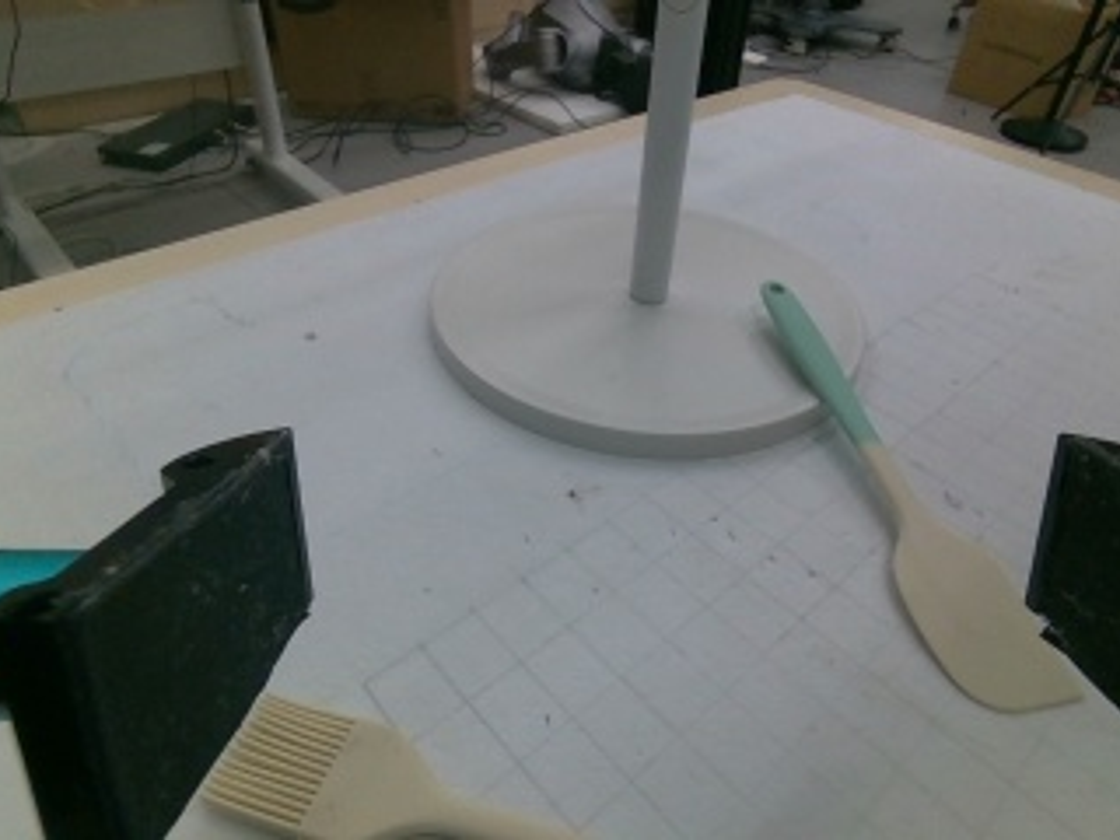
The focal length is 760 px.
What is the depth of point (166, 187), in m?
1.75
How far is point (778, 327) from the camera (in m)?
0.34
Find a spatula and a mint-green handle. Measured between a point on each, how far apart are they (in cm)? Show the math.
Spatula: at (1006, 670), depth ≈ 23.3 cm
Mint-green handle: at (806, 341), depth ≈ 32.8 cm
Offset across the image ≈ 11.6 cm
Depth offset = 32.8 - 23.3 = 9.5 cm
Straight-line distance = √(offset across the image² + depth offset²) = √(11.6² + 9.5²) = 15.0 cm
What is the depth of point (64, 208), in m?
1.64
